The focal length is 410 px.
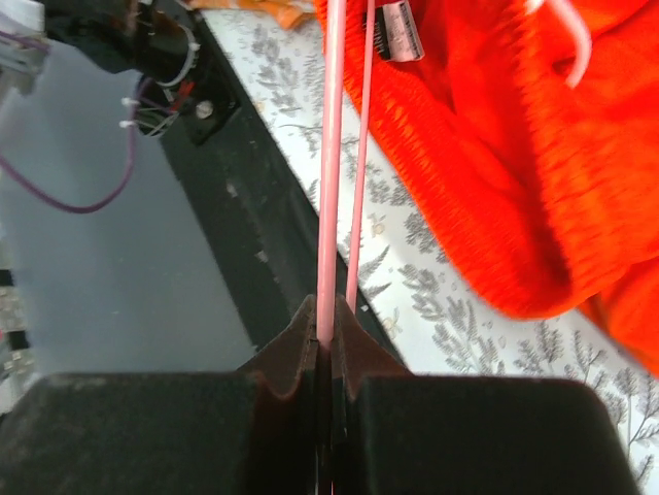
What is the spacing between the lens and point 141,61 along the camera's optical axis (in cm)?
38.4

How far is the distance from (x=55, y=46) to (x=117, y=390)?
0.77m

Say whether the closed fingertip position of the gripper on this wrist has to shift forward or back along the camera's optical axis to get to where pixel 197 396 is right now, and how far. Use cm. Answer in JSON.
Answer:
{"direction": "back", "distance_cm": 11.6}

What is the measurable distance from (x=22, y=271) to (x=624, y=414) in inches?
29.63

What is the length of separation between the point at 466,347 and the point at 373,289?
0.08m

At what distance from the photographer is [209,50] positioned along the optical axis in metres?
0.42

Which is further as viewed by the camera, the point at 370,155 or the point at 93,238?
the point at 93,238

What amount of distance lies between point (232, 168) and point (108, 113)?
242 mm

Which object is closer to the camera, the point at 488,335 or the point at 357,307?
the point at 488,335

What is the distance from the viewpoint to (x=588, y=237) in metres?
0.17

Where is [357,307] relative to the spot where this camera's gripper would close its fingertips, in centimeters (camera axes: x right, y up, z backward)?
(2.4, -2.6, -17.7)

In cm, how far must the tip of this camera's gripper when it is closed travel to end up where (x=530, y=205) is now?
15.1

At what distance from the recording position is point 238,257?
1.274ft

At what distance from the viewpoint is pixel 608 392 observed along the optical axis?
0.773 ft

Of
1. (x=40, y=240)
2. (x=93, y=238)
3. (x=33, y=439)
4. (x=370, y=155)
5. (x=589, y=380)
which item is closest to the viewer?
(x=33, y=439)

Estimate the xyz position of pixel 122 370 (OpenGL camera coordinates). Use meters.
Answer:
(-0.245, -0.140, -0.474)

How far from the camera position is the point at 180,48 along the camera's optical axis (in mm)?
405

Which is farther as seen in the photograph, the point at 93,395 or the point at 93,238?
the point at 93,238

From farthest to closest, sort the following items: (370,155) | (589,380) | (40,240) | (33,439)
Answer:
(40,240) → (370,155) → (589,380) → (33,439)

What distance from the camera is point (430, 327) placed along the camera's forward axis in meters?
0.29

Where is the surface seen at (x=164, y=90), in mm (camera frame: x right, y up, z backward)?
(-185, 181, -449)

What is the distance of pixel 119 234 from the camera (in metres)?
0.49

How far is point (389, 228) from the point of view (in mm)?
311

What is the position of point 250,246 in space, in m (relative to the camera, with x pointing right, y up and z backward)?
(-0.075, 0.005, -0.382)

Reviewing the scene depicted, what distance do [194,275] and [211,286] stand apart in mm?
28

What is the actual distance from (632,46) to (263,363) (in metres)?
0.27

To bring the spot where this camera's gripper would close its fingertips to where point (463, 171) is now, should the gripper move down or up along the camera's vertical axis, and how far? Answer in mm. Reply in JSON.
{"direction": "up", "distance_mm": 68}
